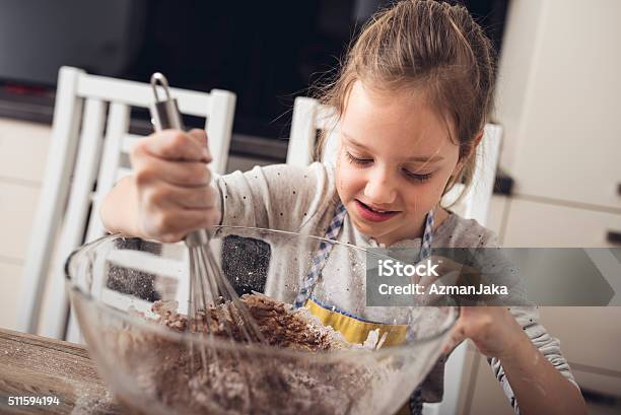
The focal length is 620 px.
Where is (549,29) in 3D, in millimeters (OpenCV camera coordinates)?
(526, -391, 1364)

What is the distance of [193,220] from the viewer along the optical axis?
1.30 feet

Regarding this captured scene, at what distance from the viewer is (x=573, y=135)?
1.38 meters

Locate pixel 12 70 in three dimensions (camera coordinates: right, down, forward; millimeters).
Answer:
(-891, -410, 1854)

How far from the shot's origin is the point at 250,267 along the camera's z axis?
1.81 feet

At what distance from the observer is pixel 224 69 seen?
1.90 m

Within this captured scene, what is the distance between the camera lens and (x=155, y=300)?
511 mm

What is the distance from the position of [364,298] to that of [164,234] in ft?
0.68

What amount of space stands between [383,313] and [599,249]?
1.00 m

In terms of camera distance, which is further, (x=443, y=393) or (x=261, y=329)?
(x=443, y=393)

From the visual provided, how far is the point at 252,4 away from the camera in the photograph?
187 centimetres

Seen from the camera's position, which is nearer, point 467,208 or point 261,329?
point 261,329

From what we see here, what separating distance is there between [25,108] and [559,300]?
4.26 feet

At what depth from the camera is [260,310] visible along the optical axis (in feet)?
1.77

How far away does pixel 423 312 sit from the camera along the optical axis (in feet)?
1.56

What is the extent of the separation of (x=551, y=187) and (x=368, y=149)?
93 centimetres

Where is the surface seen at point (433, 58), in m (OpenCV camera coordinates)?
(0.13, -0.16, 0.66)

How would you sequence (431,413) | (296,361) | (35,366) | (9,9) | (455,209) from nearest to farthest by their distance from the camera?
1. (296,361)
2. (35,366)
3. (431,413)
4. (455,209)
5. (9,9)

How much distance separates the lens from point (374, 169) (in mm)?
612

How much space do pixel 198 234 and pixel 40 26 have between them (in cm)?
172

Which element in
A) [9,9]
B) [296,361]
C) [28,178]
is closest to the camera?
[296,361]

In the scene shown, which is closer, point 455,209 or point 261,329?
point 261,329

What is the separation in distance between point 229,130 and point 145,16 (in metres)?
1.11
